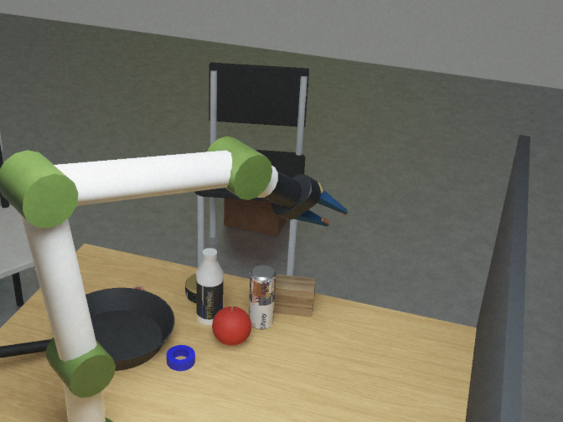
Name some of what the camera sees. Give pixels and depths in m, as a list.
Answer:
- block [294,295]: 1.647 m
- bottle [209,287]: 1.578 m
- can [261,296]: 1.577 m
- pan [116,327]: 1.597 m

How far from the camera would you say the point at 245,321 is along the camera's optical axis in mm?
1546

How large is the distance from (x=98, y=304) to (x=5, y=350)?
0.810ft

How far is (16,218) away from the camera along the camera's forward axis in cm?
279.4

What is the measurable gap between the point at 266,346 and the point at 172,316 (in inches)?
7.98

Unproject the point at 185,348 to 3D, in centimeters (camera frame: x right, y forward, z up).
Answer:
(-19.2, 152.9, -27.6)

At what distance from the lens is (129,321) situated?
1619 millimetres

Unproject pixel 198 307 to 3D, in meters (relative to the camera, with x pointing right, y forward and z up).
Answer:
(-0.174, 1.616, -0.205)

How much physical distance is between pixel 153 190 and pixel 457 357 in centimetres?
78.2

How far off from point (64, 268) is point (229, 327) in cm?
51.5

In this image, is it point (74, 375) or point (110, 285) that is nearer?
point (74, 375)

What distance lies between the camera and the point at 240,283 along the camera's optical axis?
1766mm

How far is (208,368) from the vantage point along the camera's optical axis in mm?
1509

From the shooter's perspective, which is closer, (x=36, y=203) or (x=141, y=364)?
(x=36, y=203)

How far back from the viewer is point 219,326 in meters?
1.538

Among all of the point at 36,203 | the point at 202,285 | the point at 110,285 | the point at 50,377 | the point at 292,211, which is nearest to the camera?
the point at 36,203

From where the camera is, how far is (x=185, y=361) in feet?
4.910

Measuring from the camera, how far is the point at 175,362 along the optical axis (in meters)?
1.491
